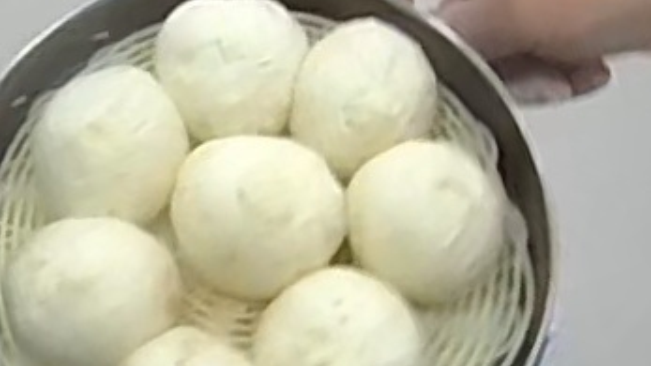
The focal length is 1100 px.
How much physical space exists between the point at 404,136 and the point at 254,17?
6.2 centimetres

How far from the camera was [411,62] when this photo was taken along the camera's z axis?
0.355 metres

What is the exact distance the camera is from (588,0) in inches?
14.12

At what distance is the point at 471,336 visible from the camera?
0.350m

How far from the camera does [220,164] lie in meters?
0.331

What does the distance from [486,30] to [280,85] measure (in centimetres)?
7.3

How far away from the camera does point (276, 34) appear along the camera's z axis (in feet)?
1.172

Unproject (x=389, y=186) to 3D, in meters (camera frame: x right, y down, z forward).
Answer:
(0.019, 0.001, 0.335)

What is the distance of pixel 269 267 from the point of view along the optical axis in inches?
12.91

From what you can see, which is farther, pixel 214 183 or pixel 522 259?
pixel 522 259

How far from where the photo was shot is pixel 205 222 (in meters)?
0.327

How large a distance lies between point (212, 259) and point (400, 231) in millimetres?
57

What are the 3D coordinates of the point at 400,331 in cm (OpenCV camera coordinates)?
(2.2, 4.3, 32.2)

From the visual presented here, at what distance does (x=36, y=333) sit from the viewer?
31.8 centimetres

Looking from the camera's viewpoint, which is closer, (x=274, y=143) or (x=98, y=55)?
(x=274, y=143)

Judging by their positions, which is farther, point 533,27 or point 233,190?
point 533,27

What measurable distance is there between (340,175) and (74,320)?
0.095 meters

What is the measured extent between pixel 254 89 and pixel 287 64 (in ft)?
0.050

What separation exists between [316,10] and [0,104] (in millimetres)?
113

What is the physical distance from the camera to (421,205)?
1.086ft

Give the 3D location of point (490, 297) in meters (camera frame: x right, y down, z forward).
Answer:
(0.052, 0.036, 0.357)
